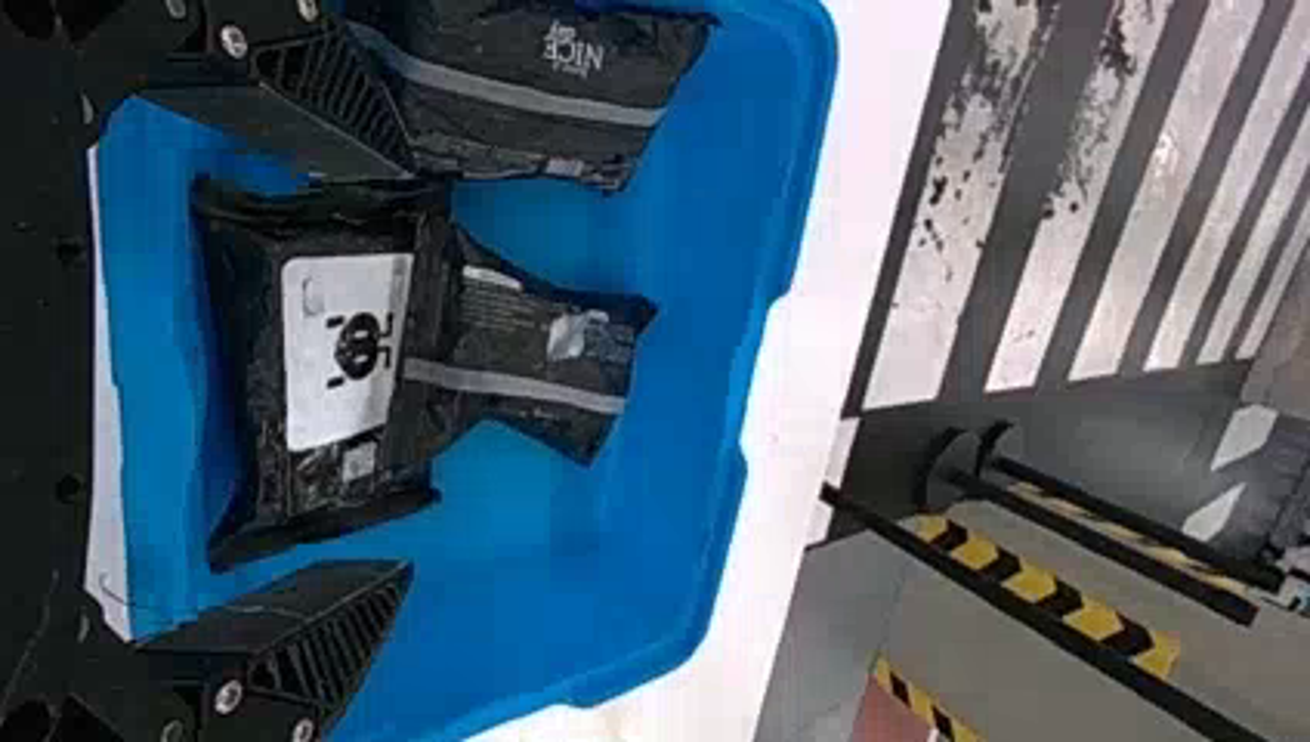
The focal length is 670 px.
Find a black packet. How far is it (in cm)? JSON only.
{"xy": [310, 251], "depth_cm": 20.3}
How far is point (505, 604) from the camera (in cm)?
34.0
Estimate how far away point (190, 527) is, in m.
0.199
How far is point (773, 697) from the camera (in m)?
2.224
